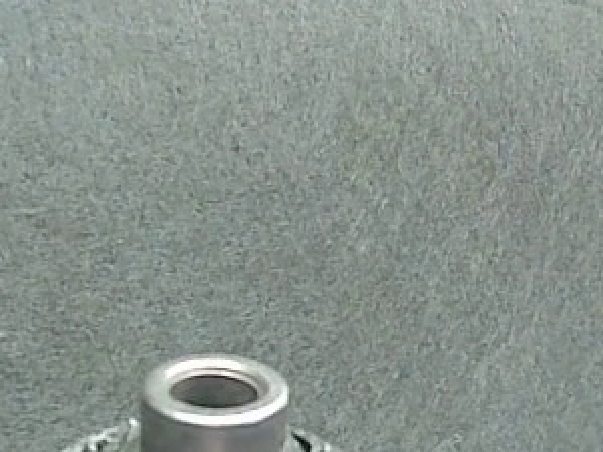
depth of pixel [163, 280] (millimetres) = 218
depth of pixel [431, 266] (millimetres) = 278
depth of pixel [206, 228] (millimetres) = 231
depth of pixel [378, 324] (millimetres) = 257
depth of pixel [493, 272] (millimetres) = 295
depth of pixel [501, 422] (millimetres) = 276
